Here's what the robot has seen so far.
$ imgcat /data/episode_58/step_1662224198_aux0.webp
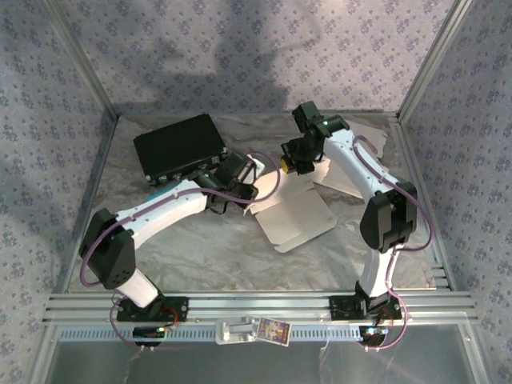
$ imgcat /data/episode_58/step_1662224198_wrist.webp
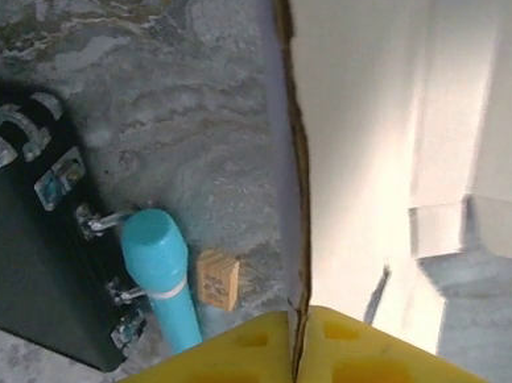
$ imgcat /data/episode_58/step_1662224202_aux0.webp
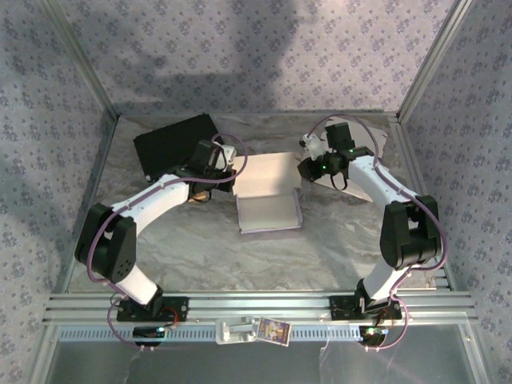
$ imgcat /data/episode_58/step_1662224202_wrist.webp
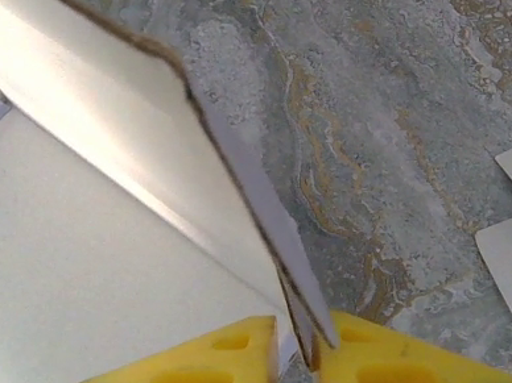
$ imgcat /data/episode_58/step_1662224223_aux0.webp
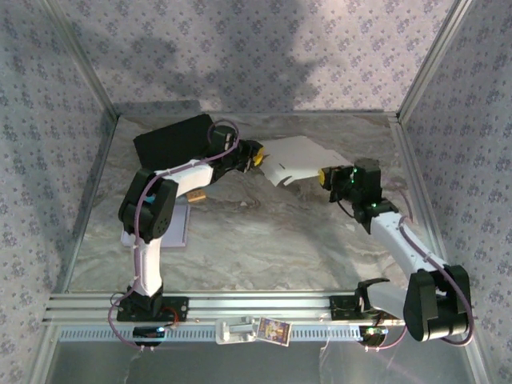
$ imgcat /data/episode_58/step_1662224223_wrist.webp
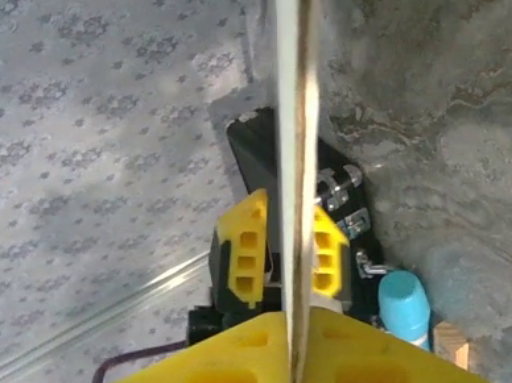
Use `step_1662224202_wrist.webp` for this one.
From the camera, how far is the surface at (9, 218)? 26.2 centimetres.
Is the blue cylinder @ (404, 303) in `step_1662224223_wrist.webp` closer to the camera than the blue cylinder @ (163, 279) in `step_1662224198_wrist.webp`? No.
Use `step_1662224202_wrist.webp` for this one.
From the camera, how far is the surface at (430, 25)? 22.6 centimetres.
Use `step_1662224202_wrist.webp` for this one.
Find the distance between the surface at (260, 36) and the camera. 24.8 centimetres.
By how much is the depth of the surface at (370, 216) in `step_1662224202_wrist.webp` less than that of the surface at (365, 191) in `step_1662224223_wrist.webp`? 26.5 centimetres.
